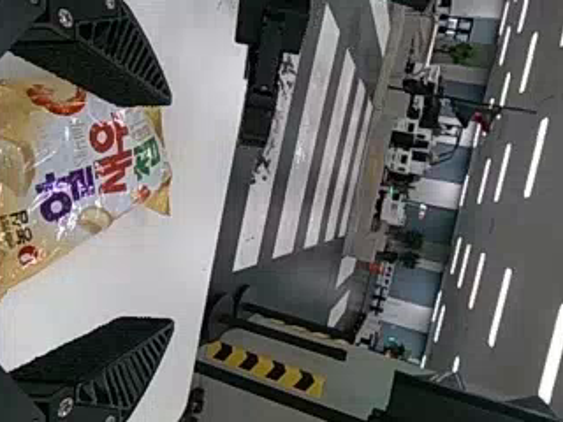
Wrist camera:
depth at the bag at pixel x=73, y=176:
13.9 inches.
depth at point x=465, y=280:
364.5 inches.
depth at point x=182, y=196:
24.7 inches.
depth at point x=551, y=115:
210.4 inches.
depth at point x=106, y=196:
15.5 inches.
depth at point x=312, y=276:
196.1 inches.
